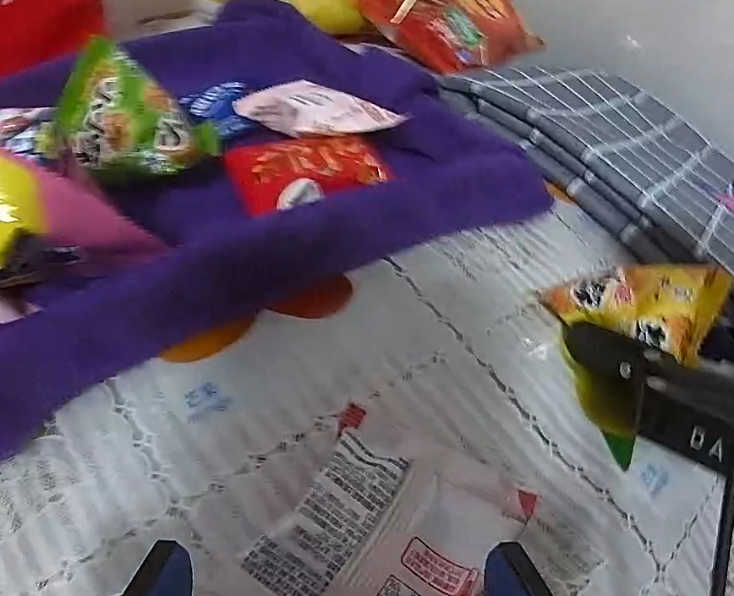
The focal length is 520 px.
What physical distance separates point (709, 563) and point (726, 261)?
0.180 meters

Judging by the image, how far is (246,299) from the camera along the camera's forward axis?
0.586 feet

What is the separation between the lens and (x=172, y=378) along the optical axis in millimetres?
163

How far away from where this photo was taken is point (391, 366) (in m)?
0.187

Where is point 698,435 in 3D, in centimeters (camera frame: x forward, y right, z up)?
(13.2, 10.2, -3.6)

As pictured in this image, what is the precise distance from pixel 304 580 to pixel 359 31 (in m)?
0.440

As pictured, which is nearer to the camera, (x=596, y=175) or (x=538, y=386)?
(x=538, y=386)

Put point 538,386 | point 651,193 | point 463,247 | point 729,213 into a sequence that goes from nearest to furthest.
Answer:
1. point 538,386
2. point 463,247
3. point 651,193
4. point 729,213

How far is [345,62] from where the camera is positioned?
29.8cm

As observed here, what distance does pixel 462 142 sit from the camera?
25.4cm

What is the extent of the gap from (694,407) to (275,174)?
18.3 cm

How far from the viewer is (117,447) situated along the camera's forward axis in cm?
14.3

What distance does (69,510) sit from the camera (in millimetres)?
127

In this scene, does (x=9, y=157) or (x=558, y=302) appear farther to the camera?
(x=558, y=302)

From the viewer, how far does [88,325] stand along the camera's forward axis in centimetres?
13.6

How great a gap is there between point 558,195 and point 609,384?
147mm

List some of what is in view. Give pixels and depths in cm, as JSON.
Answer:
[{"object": "purple towel", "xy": [195, 303], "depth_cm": 16.3}, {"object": "red packet", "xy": [309, 172], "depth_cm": 21.7}, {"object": "white snack packet", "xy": [380, 565], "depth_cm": 13.2}, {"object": "green packet", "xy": [119, 112], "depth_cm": 19.3}]

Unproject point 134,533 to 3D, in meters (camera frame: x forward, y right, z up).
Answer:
(0.127, -0.067, -0.065)
